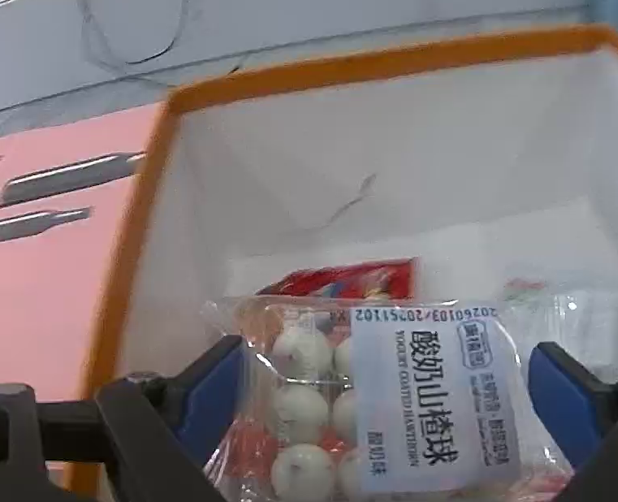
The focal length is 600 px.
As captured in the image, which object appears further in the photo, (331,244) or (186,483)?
(331,244)

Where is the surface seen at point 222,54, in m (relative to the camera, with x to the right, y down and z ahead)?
(-0.226, -0.491, 1.477)

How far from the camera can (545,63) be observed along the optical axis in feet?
0.832

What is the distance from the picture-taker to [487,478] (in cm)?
11.6

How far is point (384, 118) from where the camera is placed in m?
0.274

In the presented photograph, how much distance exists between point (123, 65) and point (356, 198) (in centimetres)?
136.3

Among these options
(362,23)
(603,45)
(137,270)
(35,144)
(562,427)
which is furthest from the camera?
(362,23)

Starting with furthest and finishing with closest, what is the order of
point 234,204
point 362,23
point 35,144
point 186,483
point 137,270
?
point 362,23
point 35,144
point 234,204
point 137,270
point 186,483

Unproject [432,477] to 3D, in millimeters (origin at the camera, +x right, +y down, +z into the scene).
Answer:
(24, 46, 116)

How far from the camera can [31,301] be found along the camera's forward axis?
35.2 centimetres

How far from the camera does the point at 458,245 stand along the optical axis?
31.3cm

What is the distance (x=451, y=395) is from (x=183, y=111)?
0.626 feet

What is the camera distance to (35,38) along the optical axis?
1420mm

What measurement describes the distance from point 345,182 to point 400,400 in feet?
0.608

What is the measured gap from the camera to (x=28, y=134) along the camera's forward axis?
520 millimetres

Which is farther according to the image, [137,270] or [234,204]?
[234,204]

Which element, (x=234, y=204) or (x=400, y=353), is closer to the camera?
(x=400, y=353)

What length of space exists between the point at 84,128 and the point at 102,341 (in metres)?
0.378

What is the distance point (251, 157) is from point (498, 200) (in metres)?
0.130

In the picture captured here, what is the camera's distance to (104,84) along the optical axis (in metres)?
1.525

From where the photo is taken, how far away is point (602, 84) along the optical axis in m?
0.252

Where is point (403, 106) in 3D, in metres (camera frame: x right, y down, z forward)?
(0.042, -0.066, 0.270)

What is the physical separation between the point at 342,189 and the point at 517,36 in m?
0.112
